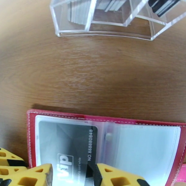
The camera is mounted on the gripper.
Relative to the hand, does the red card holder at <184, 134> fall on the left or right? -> right
